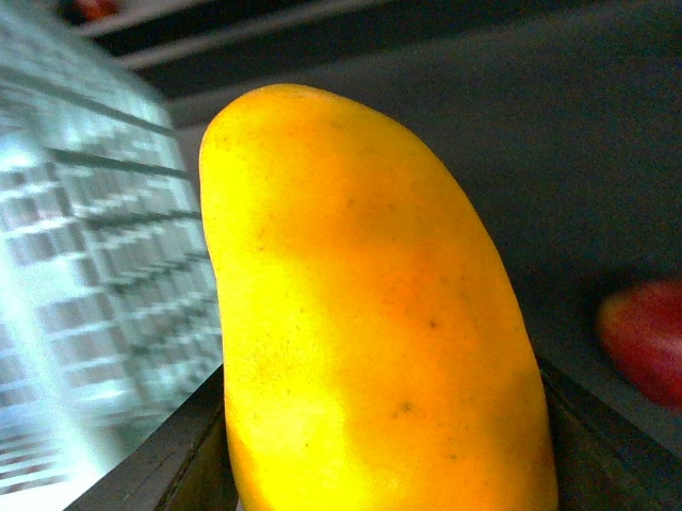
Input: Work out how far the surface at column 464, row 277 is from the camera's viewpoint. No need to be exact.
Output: about 7 cm
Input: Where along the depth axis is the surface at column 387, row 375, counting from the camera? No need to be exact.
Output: about 6 cm
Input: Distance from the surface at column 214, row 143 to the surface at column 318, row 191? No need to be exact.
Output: about 2 cm
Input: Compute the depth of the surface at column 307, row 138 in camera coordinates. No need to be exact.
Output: about 7 cm
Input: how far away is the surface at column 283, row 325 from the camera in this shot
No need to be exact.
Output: about 7 cm
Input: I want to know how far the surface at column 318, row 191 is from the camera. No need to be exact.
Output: about 7 cm
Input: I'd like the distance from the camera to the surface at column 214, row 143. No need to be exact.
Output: about 8 cm
